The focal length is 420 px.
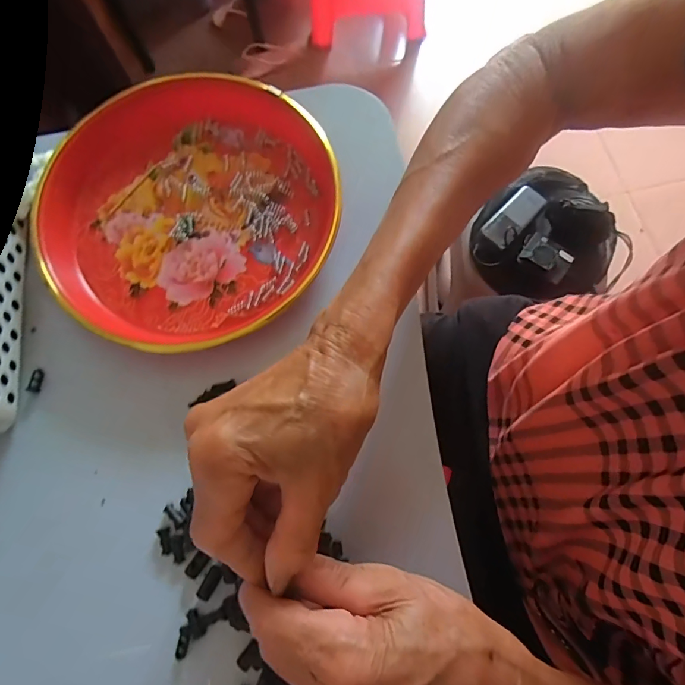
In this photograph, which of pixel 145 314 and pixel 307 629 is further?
pixel 145 314

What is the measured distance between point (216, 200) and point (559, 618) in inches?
17.11

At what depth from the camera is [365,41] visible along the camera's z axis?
1.340m

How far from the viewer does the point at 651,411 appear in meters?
0.227

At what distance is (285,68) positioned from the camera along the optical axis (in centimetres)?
137.6

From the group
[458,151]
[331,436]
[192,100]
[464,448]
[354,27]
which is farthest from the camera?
[354,27]

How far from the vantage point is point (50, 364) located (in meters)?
0.302

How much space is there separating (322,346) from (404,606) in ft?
0.402

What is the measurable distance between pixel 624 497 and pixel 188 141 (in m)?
0.391

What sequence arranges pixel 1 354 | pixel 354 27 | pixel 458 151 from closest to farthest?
pixel 458 151 → pixel 1 354 → pixel 354 27

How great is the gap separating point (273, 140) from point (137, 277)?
0.501 feet

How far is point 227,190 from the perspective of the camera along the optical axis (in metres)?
0.331

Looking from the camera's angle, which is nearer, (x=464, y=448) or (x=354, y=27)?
(x=464, y=448)

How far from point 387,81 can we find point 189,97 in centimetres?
136.6

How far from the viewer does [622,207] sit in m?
1.096

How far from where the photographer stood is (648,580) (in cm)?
21.5

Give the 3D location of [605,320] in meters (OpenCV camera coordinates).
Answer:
(0.171, -0.014, 0.272)

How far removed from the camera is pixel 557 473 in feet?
1.039

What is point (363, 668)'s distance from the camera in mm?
164

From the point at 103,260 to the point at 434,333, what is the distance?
324 millimetres

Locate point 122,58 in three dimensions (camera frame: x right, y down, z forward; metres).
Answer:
(-0.672, -0.866, 1.275)

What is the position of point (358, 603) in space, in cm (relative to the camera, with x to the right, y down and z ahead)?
(0.8, 12.1, 19.3)

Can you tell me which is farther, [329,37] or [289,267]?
[329,37]
